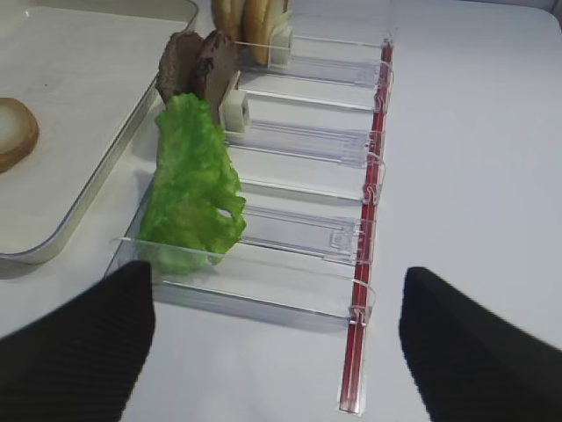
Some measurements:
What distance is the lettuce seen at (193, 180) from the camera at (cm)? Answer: roughly 27.9 cm
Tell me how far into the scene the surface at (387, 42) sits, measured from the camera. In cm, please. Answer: roughly 50.5 cm
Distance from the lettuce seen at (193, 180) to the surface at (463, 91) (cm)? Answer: roughly 31.3 cm
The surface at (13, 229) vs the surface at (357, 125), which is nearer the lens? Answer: the surface at (13, 229)
